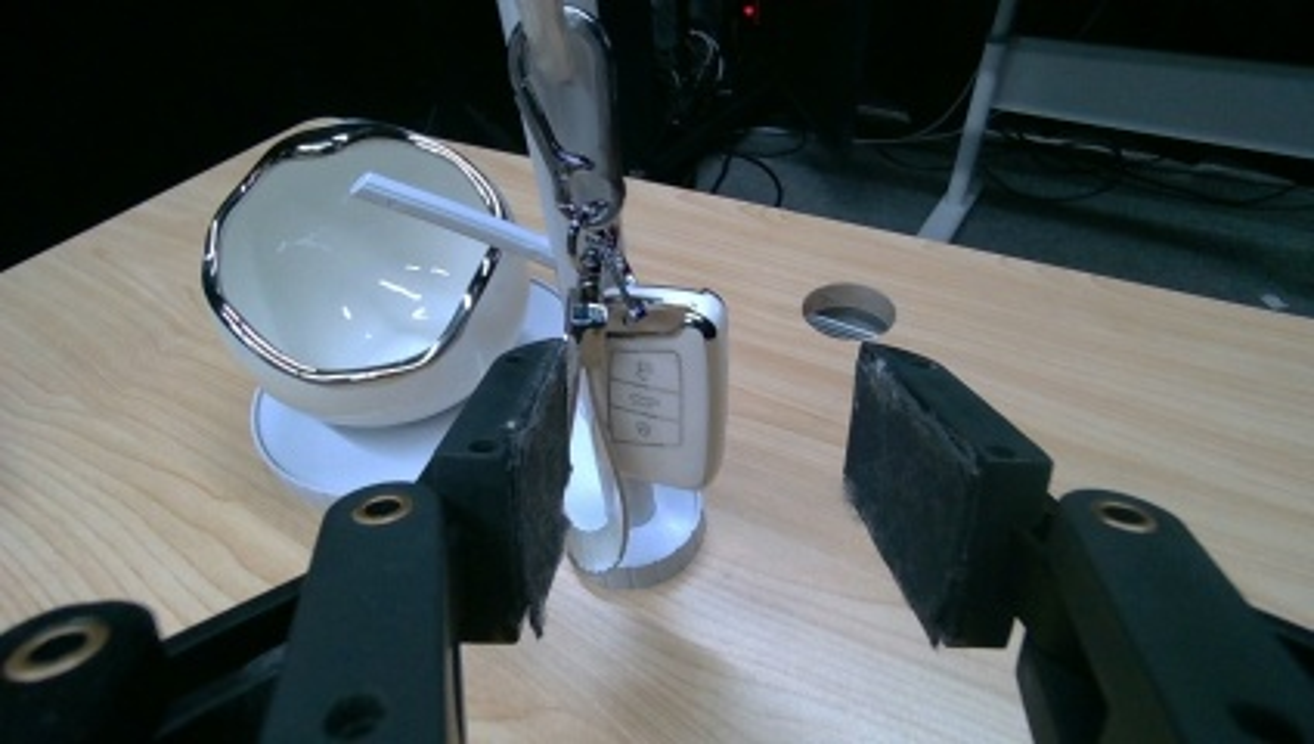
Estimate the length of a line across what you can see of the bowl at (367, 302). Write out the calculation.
Real size: about 12.6 cm
Edges: (257, 384), (471, 169)
Apparent size = sqrt((471 - 257)^2 + (384 - 169)^2) = 303 px
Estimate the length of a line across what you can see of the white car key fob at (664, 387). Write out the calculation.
Real size: about 3.5 cm
Edges: (596, 387), (726, 387)
Apparent size = 726 - 596 = 130 px
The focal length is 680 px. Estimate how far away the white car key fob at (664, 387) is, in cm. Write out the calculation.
Distance from the camera = focal length * real size / apparent size = 680 * 3.5 / 130 = 18.3 cm
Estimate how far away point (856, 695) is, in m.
0.223
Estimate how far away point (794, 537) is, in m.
0.269
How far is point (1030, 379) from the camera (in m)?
0.319
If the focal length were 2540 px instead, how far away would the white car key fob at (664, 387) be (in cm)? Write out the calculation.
Distance from the camera = focal length * real size / apparent size = 2540 * 3.5 / 130 = 68.4 cm
